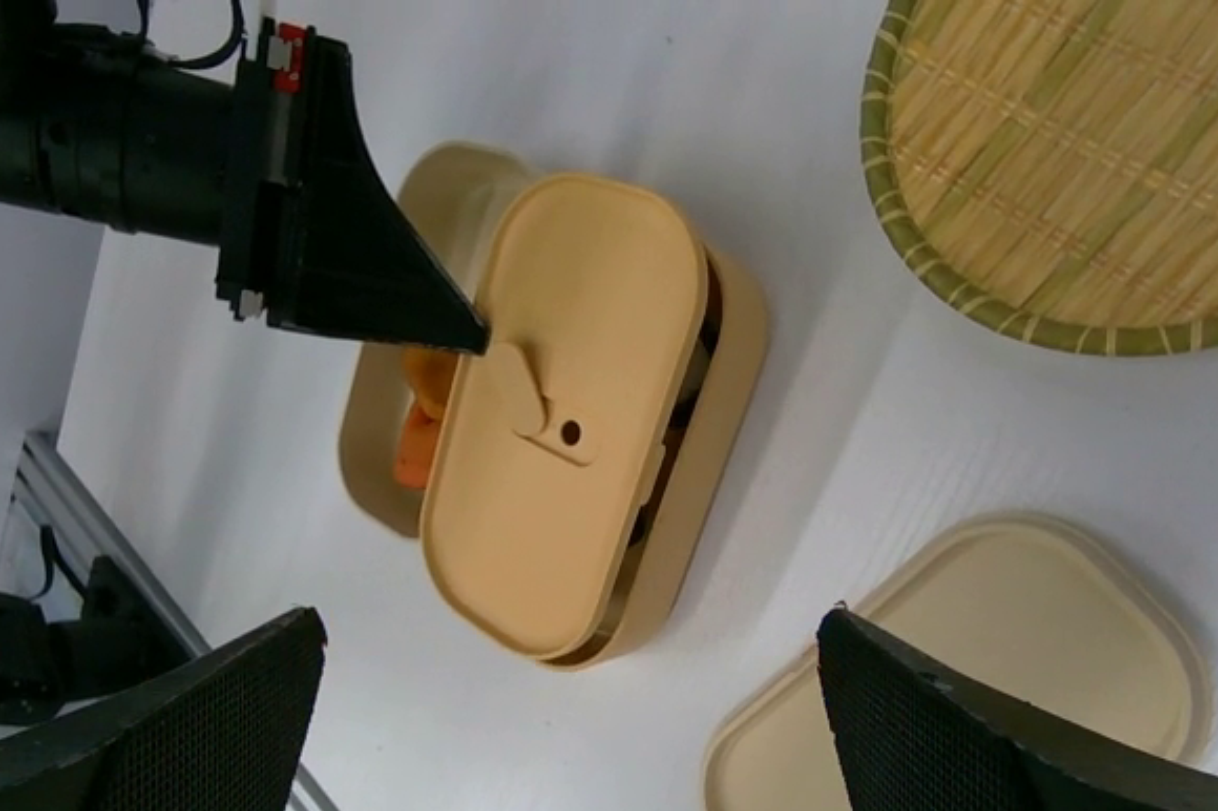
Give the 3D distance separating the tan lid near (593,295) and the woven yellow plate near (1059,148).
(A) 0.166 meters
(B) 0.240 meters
A
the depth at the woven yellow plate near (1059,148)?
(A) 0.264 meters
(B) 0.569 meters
A
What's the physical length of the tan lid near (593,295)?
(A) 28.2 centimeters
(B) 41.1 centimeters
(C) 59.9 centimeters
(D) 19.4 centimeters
D
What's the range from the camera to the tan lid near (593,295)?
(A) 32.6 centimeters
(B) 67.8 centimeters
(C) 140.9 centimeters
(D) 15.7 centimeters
A
